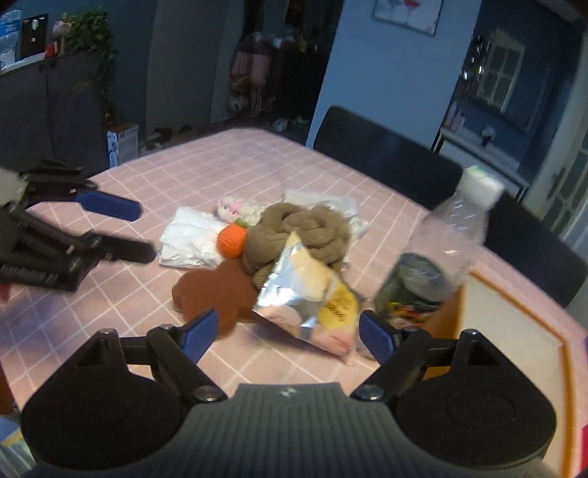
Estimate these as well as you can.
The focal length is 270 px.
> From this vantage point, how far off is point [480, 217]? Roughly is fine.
7 inches.
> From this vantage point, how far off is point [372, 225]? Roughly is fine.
20 inches.
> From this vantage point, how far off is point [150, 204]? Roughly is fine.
17 inches.
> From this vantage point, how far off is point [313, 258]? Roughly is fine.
11 inches.
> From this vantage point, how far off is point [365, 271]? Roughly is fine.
16 inches.
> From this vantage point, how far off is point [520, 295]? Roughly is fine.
18 inches.
